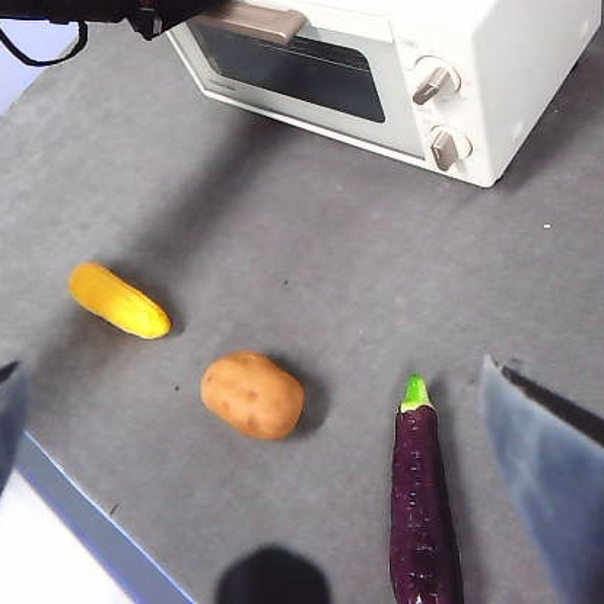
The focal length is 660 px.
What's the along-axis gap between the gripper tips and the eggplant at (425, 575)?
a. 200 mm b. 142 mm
a
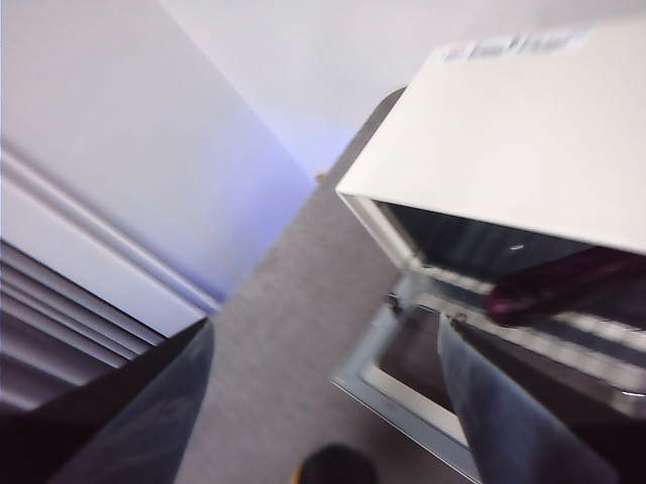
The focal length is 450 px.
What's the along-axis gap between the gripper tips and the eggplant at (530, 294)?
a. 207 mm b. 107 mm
a
